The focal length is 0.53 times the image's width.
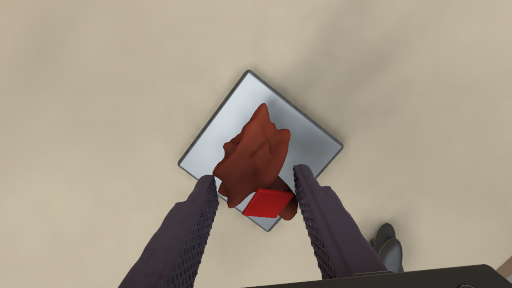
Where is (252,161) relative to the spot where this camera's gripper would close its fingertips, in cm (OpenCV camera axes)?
(-0.2, -1.9, -2.7)

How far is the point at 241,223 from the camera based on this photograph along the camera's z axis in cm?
32.1

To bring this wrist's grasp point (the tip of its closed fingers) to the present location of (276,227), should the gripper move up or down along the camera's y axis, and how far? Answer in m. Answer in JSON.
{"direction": "down", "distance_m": 0.066}

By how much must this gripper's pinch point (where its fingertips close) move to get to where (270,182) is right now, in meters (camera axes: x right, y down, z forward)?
(0.009, -0.006, -0.033)

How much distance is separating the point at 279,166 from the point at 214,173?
4.2 centimetres

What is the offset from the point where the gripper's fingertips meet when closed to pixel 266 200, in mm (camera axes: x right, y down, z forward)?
(7, 5, -34)

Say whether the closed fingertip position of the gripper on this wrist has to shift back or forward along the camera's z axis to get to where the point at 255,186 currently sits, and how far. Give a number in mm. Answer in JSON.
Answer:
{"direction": "back", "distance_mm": 25}

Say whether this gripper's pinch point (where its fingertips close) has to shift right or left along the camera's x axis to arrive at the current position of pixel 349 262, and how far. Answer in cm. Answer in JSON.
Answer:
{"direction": "right", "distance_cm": 3.2}

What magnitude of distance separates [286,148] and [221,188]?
67 mm

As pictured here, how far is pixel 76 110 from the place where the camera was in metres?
0.304

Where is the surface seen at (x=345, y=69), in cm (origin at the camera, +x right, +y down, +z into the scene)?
(9.1, -7.5, 28.1)

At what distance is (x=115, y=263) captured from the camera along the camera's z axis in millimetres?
341

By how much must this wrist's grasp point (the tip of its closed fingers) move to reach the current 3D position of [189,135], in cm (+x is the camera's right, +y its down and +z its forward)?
(-7.2, -4.0, 9.7)

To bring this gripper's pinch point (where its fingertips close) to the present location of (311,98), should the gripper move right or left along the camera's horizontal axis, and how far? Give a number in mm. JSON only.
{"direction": "right", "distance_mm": 58}

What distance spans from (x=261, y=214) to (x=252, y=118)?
0.206 feet

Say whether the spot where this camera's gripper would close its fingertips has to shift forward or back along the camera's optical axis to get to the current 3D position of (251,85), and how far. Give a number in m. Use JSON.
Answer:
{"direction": "forward", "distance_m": 0.073}

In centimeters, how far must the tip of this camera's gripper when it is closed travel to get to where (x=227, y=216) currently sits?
13.0

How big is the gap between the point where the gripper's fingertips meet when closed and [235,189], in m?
0.025

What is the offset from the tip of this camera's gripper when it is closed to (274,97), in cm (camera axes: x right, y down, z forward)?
(1.9, -7.7, 7.4)

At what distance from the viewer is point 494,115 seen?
0.283m
